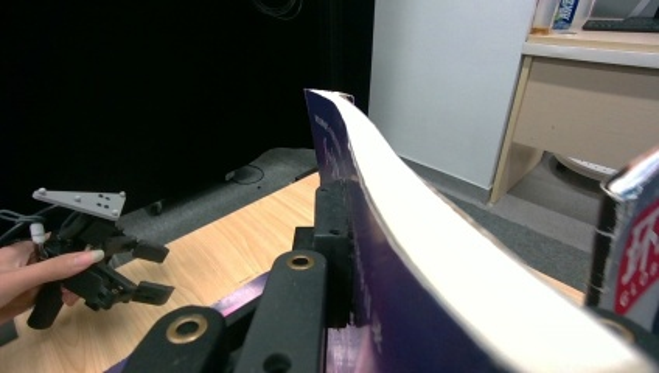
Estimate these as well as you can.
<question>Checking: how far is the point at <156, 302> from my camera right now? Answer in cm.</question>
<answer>37.3 centimetres from the camera.</answer>
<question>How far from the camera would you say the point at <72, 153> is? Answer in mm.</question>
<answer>Approximately 1176 millimetres.</answer>
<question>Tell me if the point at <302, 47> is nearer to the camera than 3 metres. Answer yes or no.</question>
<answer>Yes.</answer>
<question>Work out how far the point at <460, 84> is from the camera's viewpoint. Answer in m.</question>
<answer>Depth: 1.450 metres.</answer>
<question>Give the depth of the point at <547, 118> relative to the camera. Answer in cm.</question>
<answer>Around 127.7 centimetres.</answer>
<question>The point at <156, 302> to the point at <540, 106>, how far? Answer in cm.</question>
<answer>Around 141.9 centimetres, point to point.</answer>
